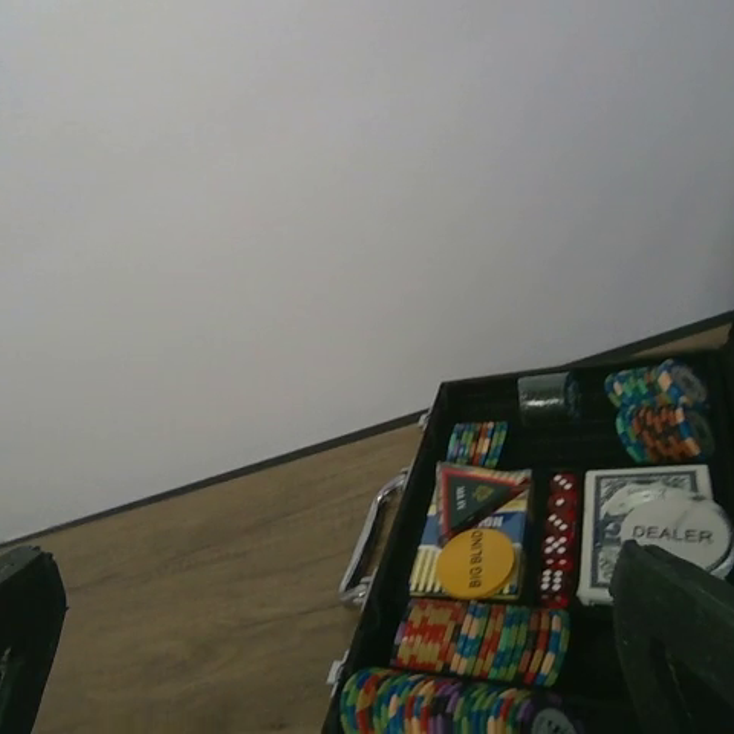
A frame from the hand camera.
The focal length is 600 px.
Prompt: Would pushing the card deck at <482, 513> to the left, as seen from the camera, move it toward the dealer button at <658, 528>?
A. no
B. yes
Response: A. no

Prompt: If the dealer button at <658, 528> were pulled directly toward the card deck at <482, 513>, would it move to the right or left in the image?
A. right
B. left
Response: B. left

